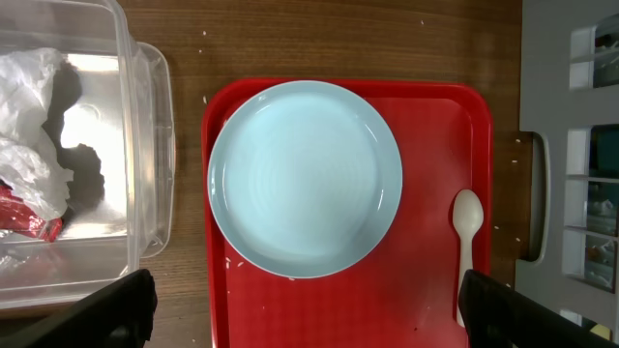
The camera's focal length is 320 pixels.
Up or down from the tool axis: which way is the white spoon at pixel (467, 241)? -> In the gripper's frame, the vertical direction toward the white spoon at pixel (467, 241) is down.
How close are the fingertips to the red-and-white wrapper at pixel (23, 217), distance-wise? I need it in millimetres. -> roughly 276 millimetres
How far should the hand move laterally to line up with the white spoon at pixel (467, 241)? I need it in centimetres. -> 17.7 centimetres right or so.
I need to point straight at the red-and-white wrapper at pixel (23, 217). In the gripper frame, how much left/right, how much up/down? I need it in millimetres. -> The gripper should go 229 millimetres left and 68 millimetres down.
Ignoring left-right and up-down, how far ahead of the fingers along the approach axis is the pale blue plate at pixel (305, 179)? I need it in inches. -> Around 8.2 inches forward.
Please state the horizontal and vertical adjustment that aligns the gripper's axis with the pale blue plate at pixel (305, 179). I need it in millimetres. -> To line the gripper up with the pale blue plate at pixel (305, 179) in its own frame, it should move 4 millimetres left and 69 millimetres down.
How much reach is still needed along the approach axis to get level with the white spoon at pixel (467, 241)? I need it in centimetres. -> 21.1 centimetres ahead.
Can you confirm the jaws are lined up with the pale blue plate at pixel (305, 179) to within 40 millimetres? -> nope
